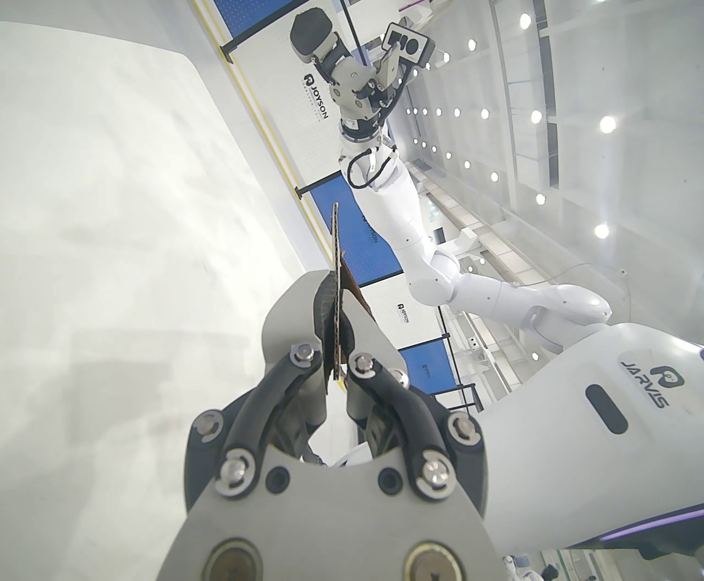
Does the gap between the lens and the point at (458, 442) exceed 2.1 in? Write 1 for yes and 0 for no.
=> 1
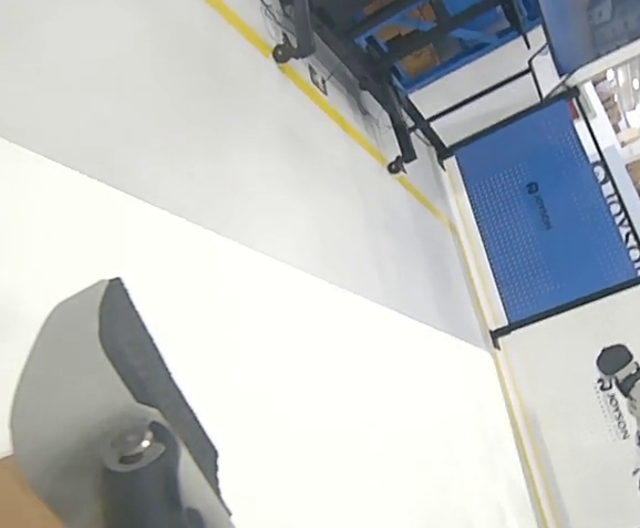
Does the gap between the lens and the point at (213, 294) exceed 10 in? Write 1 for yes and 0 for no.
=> 1
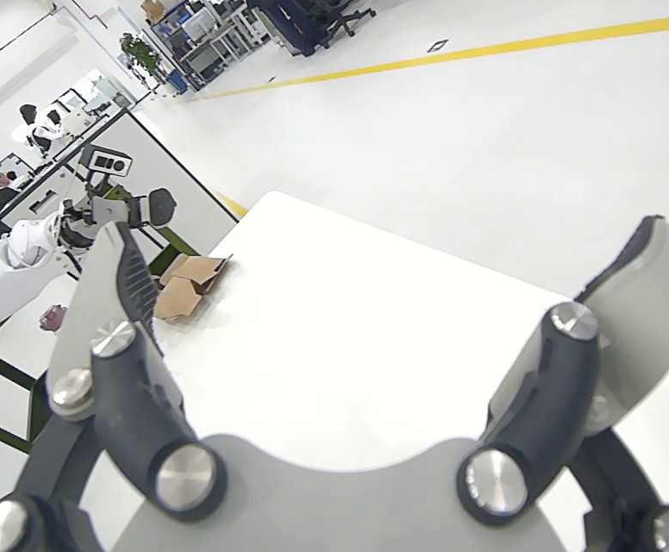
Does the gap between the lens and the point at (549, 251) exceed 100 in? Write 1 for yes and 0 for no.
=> 0
